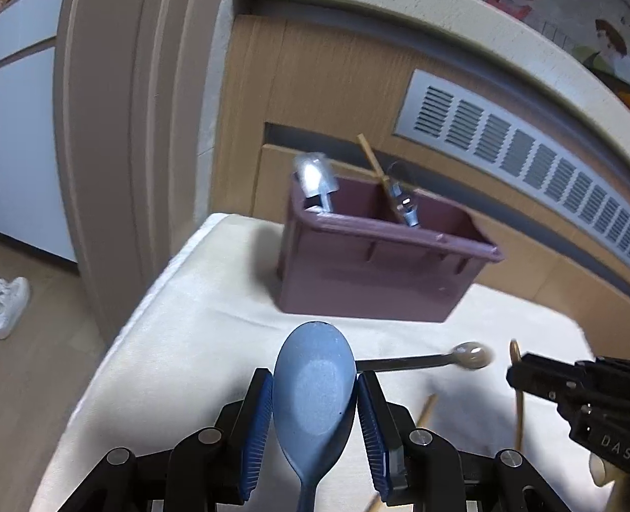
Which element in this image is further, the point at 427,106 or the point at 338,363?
the point at 427,106

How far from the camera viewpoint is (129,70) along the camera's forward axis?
0.629ft

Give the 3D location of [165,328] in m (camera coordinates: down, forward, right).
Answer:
(0.052, 0.212, -0.114)

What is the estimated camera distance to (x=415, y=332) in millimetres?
282

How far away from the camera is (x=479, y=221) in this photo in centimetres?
35.0

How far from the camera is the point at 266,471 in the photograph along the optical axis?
15.2cm

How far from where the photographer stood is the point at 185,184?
0.936 ft

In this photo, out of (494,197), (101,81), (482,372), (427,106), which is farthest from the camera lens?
(494,197)

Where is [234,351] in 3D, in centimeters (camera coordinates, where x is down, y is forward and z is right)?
(7.0, 21.9, -6.1)

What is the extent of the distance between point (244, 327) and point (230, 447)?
177mm

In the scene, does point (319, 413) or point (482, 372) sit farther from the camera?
point (482, 372)

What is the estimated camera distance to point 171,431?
0.506ft

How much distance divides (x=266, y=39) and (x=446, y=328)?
363 mm

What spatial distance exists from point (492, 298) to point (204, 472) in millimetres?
412

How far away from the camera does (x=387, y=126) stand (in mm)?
311

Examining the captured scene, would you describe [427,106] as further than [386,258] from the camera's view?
Yes

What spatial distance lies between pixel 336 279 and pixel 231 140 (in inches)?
8.66

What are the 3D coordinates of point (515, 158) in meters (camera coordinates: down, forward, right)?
(-0.121, 0.294, 0.230)

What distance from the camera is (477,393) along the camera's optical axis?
0.23 meters

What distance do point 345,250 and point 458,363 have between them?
0.511ft

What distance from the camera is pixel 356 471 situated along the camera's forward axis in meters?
0.16

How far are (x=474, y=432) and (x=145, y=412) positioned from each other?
0.821ft

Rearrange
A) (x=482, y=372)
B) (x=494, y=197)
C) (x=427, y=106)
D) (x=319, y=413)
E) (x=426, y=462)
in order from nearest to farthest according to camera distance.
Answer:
(x=426, y=462)
(x=319, y=413)
(x=482, y=372)
(x=427, y=106)
(x=494, y=197)
